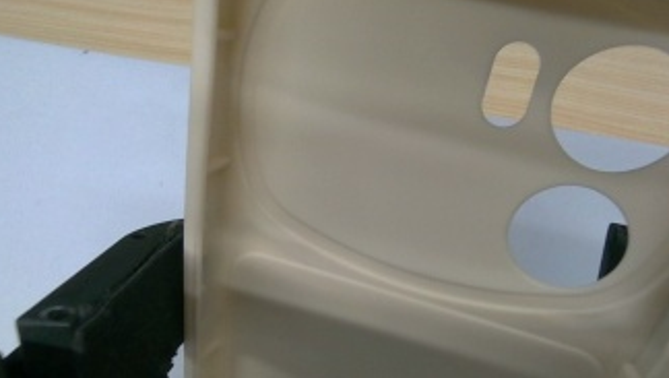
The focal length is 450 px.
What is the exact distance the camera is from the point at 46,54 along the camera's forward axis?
253 millimetres

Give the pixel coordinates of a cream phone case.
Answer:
(407, 267)

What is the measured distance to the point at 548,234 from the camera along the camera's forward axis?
0.601ft

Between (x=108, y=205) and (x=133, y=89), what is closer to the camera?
(x=108, y=205)

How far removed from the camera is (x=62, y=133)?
227 millimetres

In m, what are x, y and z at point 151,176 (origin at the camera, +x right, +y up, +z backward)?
(-0.084, 0.006, -0.209)

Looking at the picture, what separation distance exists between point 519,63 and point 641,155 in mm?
69

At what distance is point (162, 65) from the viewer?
23.7 cm

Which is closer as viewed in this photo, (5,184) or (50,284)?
(50,284)

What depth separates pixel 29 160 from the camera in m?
0.223

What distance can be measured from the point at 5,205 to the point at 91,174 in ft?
0.142

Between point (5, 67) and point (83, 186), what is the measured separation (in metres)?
0.101

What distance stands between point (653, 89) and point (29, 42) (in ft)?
1.076

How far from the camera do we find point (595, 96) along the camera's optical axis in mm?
211

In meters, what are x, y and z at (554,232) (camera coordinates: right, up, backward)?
(0.092, -0.018, -0.183)

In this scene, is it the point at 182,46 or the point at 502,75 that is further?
the point at 182,46

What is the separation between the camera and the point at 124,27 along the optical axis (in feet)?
0.844

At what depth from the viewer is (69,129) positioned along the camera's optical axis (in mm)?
228
